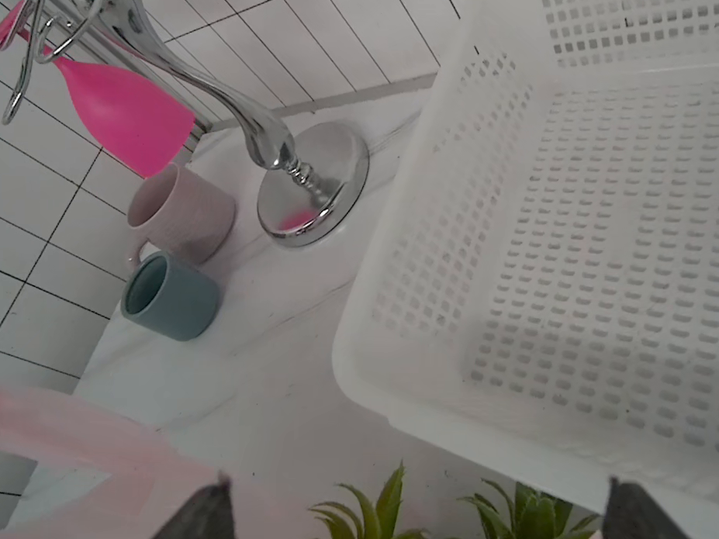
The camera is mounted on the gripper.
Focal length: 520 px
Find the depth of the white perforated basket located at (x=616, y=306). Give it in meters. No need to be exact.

Depth: 0.35 m.

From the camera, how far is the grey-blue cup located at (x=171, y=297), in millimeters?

The depth is 546 mm.

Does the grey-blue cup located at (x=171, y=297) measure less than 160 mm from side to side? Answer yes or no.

Yes

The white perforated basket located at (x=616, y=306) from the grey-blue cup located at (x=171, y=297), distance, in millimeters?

Close to 437 mm.

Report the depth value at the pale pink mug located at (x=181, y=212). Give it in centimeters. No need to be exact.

The depth is 61 cm.

